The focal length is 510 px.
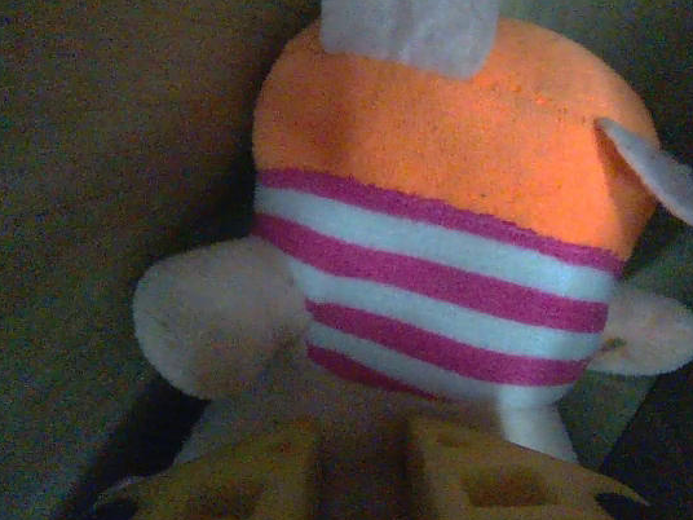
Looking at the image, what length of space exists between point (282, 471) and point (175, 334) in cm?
2.5

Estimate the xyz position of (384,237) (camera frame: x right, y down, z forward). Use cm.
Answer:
(0.6, -0.4, 8.2)

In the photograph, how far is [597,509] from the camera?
2.39 inches

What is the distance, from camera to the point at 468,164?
0.252 ft

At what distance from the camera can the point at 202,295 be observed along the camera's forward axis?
7.8cm

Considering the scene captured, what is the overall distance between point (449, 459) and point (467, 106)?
0.171ft

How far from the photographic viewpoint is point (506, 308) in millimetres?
81

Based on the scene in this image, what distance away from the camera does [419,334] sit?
0.086 meters

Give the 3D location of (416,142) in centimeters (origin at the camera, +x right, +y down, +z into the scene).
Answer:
(1.1, -1.8, 7.8)

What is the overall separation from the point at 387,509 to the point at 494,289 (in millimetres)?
39

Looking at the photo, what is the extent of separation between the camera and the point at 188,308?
0.252ft

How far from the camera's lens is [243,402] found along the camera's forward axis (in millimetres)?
89

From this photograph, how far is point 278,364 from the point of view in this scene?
3.65 inches

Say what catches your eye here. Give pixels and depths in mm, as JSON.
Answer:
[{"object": "toy", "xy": [440, 193], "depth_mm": 78}]

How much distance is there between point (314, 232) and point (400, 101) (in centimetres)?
2.5
